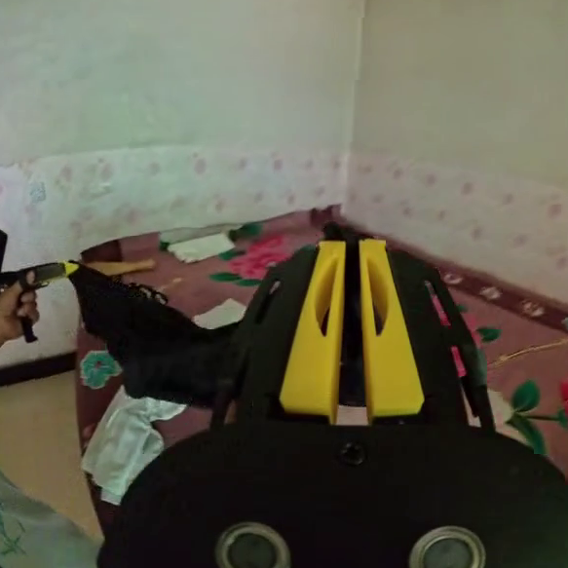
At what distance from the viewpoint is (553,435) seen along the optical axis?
427mm

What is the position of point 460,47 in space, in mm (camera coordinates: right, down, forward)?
(887, -1271, 880)

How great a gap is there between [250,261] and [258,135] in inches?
30.83

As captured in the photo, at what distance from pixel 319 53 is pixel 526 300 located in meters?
1.951

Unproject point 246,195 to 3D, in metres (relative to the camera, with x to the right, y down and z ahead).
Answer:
(-0.251, -0.554, 1.689)

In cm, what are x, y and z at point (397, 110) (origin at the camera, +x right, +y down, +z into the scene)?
(66.4, -107.4, 135.7)

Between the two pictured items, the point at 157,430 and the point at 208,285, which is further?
the point at 208,285

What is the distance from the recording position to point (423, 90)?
3.822 feet

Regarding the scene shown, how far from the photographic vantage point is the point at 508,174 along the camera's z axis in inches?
37.24

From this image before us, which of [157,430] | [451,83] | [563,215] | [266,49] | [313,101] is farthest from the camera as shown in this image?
[313,101]

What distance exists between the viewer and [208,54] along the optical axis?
119.0cm

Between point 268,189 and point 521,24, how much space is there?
1795 mm

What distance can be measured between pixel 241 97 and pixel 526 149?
5.257ft

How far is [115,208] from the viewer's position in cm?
140.2

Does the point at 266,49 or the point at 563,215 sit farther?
the point at 266,49

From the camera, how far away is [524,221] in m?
0.943

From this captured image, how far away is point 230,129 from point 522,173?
163.1 cm

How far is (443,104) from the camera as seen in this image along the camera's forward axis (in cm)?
109.8

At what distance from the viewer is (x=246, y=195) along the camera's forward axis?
168.6cm

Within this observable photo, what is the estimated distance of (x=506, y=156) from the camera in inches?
36.30

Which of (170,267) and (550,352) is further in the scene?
(170,267)

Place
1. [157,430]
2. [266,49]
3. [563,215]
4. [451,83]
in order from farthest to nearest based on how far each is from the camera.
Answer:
[266,49] → [451,83] → [563,215] → [157,430]

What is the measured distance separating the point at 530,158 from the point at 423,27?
1041 mm
